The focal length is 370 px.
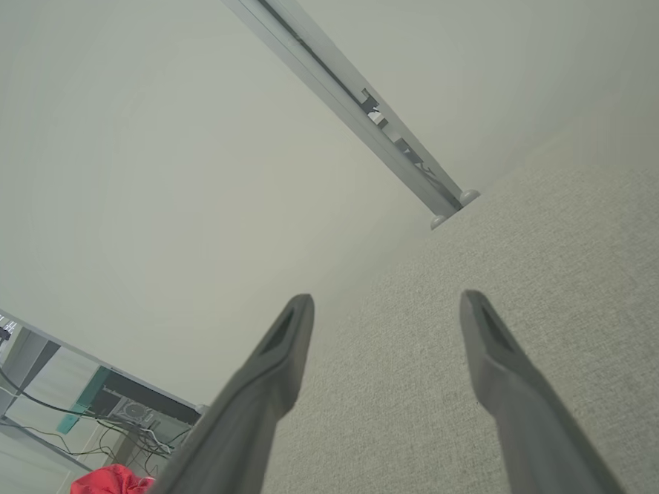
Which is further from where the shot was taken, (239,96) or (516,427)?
(239,96)

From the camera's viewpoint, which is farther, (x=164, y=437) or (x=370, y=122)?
(x=164, y=437)

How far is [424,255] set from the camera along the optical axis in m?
0.389

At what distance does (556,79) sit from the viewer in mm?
541

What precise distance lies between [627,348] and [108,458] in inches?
100.11

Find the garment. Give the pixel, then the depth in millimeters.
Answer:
(108,487), 458 millimeters

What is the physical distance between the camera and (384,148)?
0.650m

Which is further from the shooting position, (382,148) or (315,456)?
(382,148)

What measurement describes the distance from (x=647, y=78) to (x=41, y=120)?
890 mm

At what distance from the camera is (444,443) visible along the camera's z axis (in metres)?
0.204

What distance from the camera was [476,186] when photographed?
2.151 ft

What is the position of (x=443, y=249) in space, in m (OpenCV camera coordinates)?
(0.117, 0.002, 0.364)

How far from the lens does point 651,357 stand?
0.477 ft

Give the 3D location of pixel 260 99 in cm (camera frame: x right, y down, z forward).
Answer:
(-11.1, -24.2, 64.0)

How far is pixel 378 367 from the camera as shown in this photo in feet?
1.012

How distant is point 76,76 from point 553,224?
2.479 feet

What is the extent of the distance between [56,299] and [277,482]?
2.918 feet

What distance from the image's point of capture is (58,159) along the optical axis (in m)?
0.752
